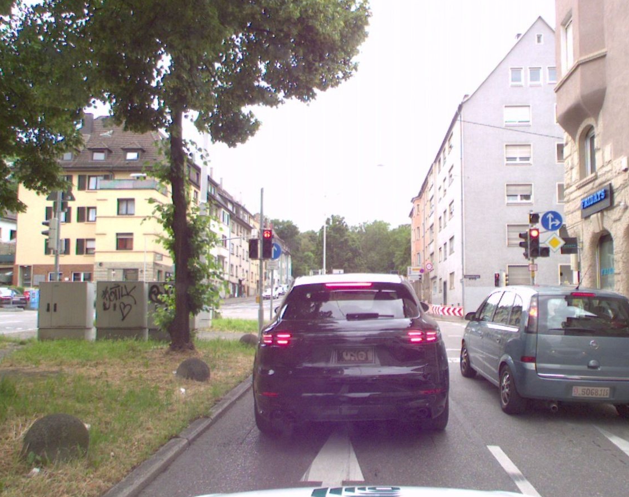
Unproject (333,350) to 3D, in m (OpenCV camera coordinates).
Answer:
(0.19, 0.93, 4.98)

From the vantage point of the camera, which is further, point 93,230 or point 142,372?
point 93,230

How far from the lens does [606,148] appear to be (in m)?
14.7

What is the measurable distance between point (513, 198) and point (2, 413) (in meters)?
38.5

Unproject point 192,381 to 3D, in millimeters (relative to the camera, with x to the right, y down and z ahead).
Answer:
(-1717, 1888, 7792)

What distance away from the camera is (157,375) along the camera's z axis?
790 centimetres

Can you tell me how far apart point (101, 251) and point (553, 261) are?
36733 mm

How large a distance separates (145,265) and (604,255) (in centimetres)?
3798

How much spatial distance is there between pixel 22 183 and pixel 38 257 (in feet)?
153

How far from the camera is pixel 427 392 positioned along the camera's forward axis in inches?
193

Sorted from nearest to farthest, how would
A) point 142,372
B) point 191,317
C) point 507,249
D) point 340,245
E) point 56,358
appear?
1. point 142,372
2. point 56,358
3. point 191,317
4. point 507,249
5. point 340,245

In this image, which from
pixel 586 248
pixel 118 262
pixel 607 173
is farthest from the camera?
pixel 118 262

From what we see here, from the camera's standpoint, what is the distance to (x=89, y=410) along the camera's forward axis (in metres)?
5.83

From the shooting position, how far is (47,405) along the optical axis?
5.75m

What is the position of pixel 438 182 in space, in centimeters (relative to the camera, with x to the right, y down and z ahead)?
(1137, -585, 4923)

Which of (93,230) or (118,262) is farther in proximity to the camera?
(93,230)

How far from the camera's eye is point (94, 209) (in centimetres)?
5272

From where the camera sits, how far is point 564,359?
5962mm

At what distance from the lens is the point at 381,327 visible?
4.97 meters

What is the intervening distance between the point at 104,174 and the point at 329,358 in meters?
52.2

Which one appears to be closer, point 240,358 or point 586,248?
point 240,358

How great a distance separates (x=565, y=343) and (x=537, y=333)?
1.06ft

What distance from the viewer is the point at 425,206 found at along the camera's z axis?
198 feet
